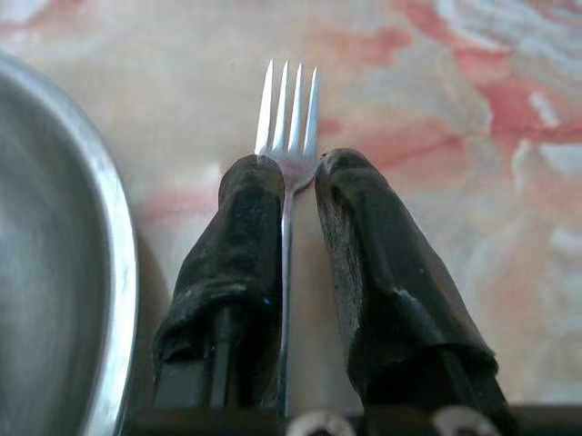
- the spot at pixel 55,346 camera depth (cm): 9
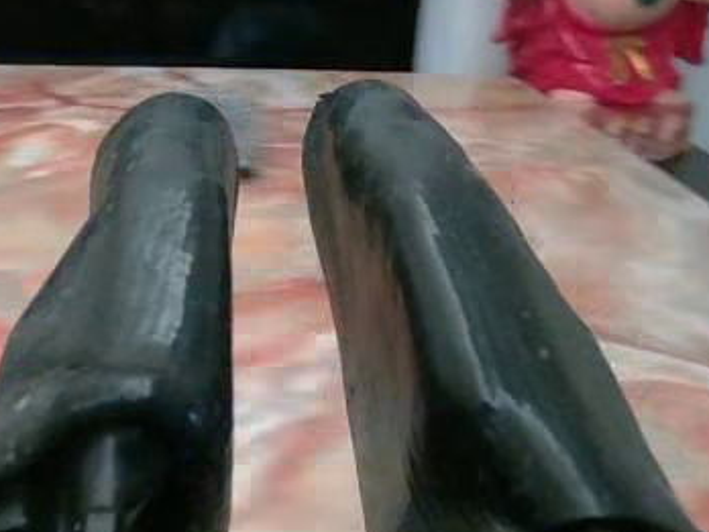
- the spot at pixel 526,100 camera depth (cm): 84
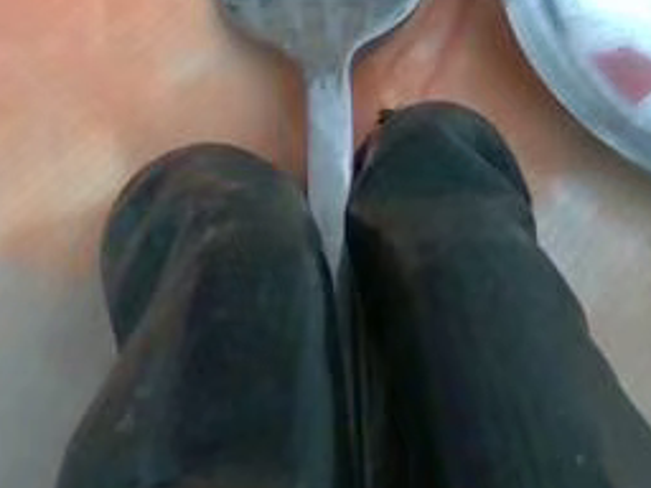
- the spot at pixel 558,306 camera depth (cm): 9
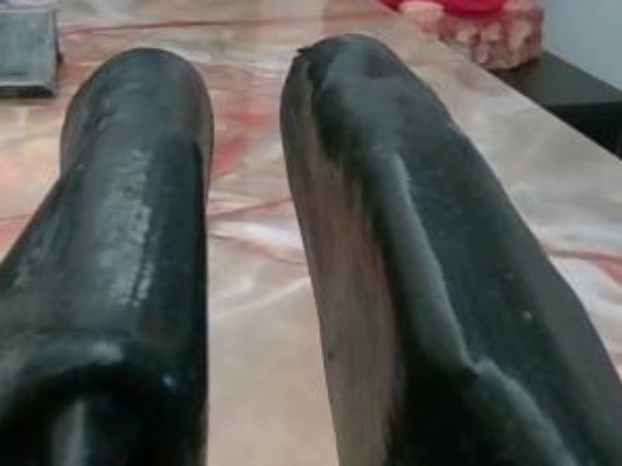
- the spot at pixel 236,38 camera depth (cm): 69
